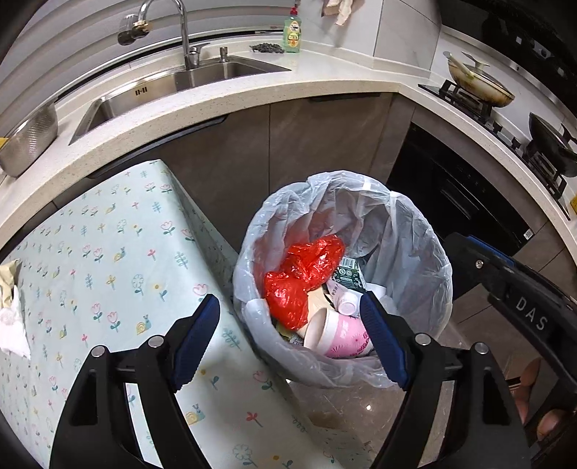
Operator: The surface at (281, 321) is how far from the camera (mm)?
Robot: around 288mm
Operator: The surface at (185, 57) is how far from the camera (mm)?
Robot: around 531mm
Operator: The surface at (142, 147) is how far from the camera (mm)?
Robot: around 318mm
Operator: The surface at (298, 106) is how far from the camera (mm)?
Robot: around 473mm
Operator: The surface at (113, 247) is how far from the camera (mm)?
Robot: around 219mm
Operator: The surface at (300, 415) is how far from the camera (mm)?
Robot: around 148mm
